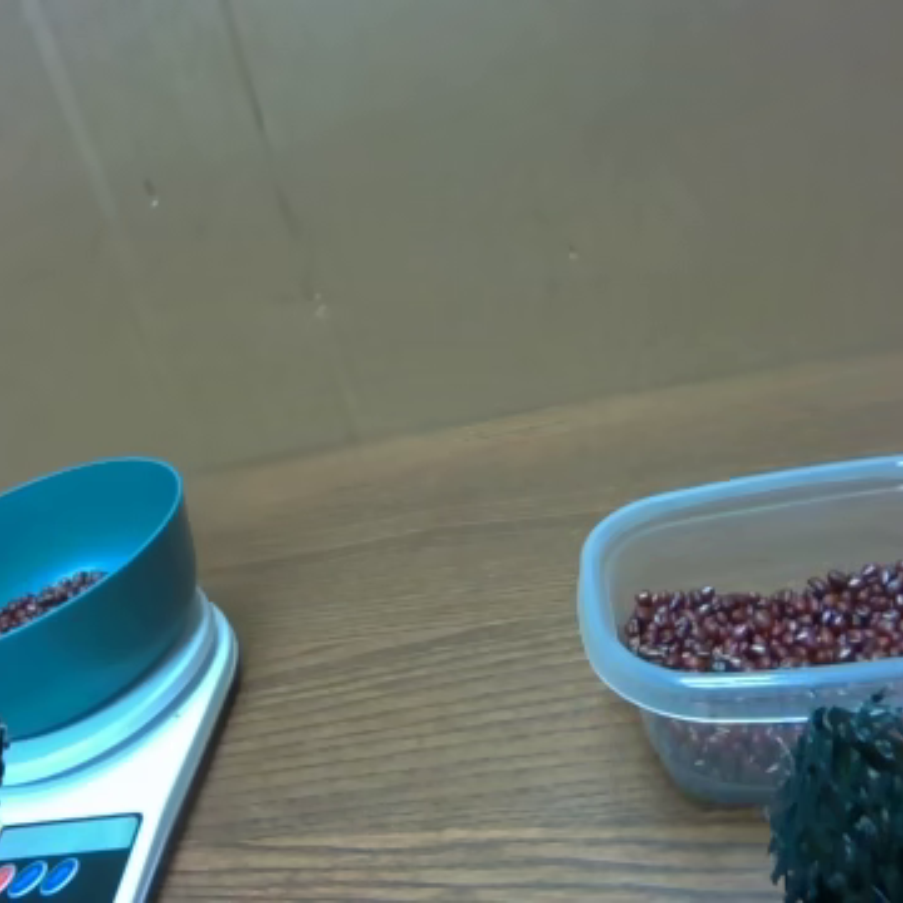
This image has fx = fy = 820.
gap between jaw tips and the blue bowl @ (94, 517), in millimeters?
~411 millimeters

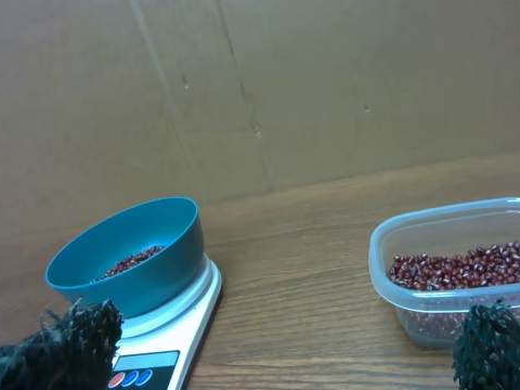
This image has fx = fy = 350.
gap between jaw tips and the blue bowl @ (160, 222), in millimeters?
~411 millimeters

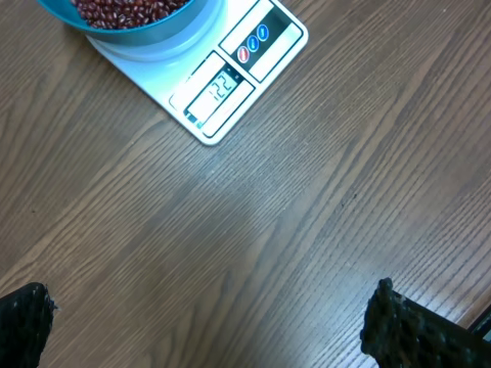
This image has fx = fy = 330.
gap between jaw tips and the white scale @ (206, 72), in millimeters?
~266 millimeters

